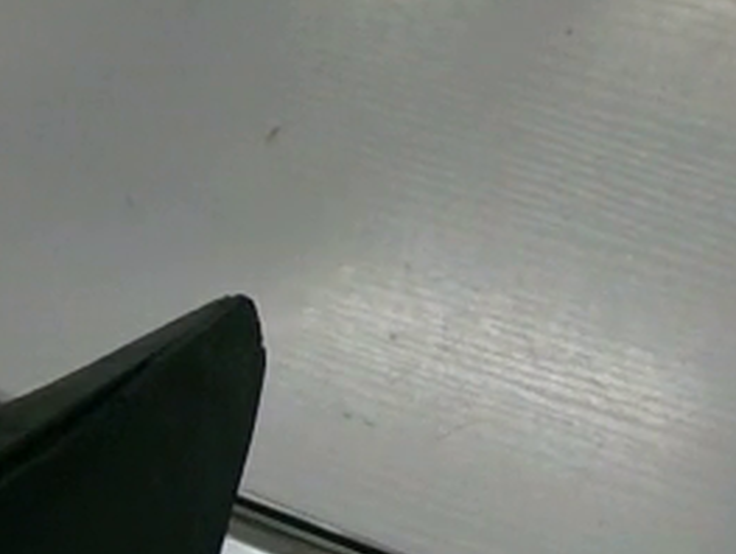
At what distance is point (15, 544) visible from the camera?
98mm

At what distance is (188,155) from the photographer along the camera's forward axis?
36.4 centimetres

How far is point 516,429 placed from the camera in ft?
1.020

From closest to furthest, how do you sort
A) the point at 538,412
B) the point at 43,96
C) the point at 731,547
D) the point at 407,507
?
the point at 731,547, the point at 538,412, the point at 407,507, the point at 43,96

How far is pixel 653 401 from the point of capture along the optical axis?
29.0 centimetres

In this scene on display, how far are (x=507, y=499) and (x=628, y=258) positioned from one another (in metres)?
0.077

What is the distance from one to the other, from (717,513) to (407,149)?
0.441 ft

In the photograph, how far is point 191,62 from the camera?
1.187ft

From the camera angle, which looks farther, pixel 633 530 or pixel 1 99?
pixel 1 99

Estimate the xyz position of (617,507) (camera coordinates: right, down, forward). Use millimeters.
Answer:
(68, 63, 297)

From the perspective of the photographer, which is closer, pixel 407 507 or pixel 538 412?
pixel 538 412

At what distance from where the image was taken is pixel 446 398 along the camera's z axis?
1.055 feet

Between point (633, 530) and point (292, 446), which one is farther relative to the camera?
point (292, 446)

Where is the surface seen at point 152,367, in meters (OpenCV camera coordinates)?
(-0.022, 0.010, 0.126)

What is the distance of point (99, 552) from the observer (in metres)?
0.113

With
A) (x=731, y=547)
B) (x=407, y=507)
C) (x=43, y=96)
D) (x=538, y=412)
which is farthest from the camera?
(x=43, y=96)

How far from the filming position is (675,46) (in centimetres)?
28.2

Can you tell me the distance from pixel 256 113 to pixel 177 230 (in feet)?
0.154

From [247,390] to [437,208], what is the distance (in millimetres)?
172

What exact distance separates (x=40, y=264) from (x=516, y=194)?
175 mm

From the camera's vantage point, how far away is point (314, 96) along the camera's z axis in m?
0.339

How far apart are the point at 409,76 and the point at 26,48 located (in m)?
0.148

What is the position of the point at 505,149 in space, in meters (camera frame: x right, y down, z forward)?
(0.039, -0.036, 0.308)
